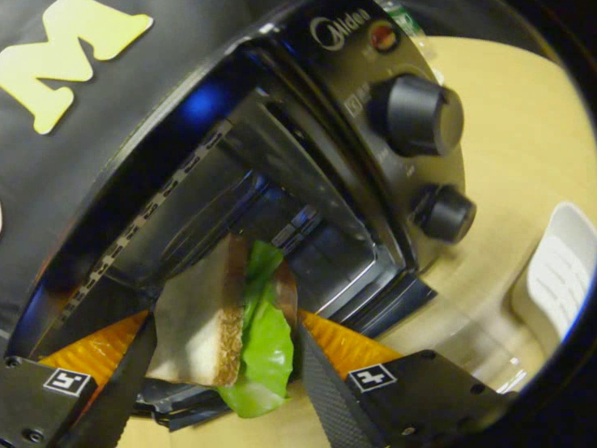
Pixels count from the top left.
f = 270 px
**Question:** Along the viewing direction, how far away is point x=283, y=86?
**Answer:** Its depth is about 2.5 inches.

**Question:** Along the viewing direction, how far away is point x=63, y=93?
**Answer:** Its depth is about 9.7 inches.

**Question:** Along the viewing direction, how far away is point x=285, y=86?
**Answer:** Its depth is about 2.5 inches.

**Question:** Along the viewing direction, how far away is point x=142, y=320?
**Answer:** Its depth is about 4.5 inches.

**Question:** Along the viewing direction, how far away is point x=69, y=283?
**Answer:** Its depth is about 2.3 inches.

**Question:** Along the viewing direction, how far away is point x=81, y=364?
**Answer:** Its depth is about 2.3 inches.

